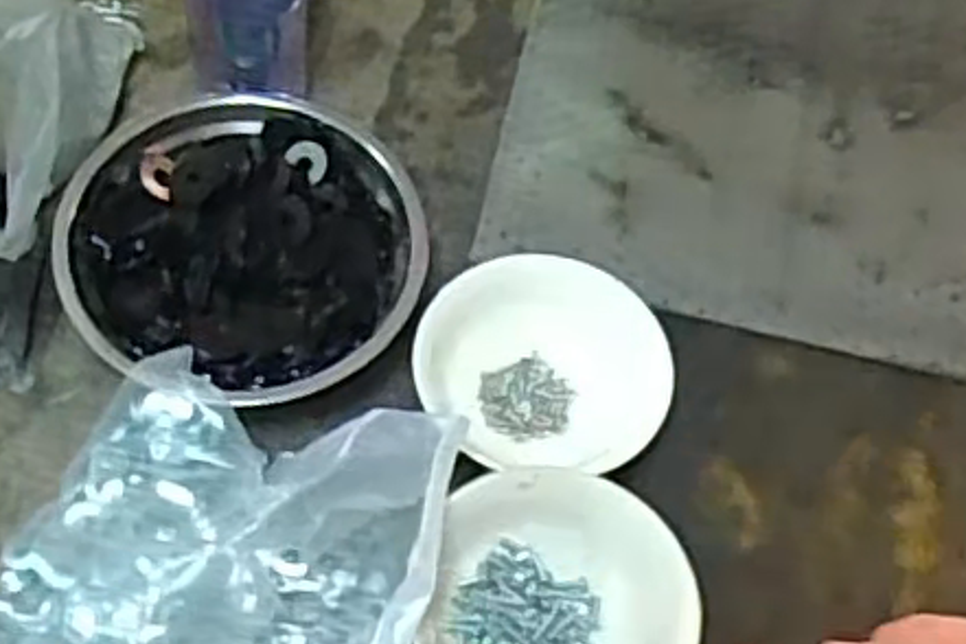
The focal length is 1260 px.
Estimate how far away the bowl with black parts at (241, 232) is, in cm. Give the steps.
Edges: (49, 255), (430, 255)
Physical size: about 22.9 cm
Size in pixels = 430 - 49 = 381 px
Depth = focal length * physical size / size in pixels = 1260 * 22.9 / 381 = 75.7 cm
